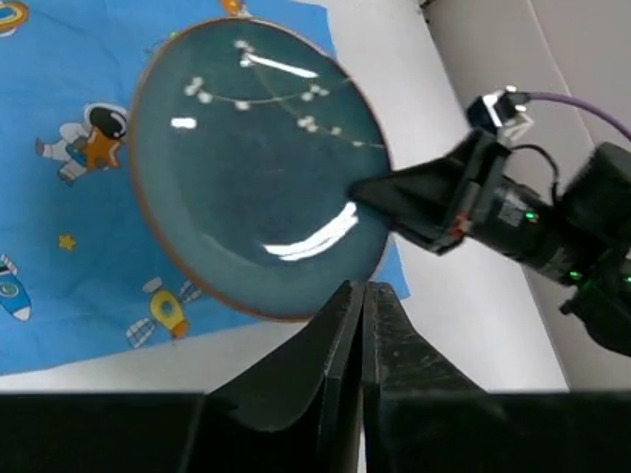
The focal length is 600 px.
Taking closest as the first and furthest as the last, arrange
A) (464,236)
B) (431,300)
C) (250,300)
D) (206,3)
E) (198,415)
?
(198,415) < (250,300) < (464,236) < (206,3) < (431,300)

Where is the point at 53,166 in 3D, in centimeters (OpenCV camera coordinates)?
(-17.3, -4.7, 41.8)

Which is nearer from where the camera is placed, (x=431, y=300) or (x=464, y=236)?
(x=464, y=236)

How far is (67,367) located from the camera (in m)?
0.38

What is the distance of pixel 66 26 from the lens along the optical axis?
18.30 inches

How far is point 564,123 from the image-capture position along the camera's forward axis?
0.85 metres

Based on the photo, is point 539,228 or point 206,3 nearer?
point 539,228

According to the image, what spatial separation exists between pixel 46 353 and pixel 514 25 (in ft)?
2.62

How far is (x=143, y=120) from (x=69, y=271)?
0.12 metres

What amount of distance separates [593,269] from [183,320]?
0.32 metres

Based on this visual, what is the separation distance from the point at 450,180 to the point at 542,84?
1.635ft

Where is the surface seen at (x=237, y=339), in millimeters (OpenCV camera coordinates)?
(-59, 80, 470)

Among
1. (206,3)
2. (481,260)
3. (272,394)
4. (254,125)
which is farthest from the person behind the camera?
(481,260)

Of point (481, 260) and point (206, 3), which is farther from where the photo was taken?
point (481, 260)

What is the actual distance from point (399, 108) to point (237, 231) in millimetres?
438

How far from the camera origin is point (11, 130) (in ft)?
1.34

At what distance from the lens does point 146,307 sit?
1.402 ft

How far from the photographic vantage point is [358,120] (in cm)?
47.7

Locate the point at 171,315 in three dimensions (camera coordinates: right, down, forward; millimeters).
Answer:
(-101, 56, 438)

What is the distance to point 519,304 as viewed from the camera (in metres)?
0.81

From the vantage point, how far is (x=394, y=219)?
46.6 centimetres

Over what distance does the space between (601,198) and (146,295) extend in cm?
33.5

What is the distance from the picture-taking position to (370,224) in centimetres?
46.3
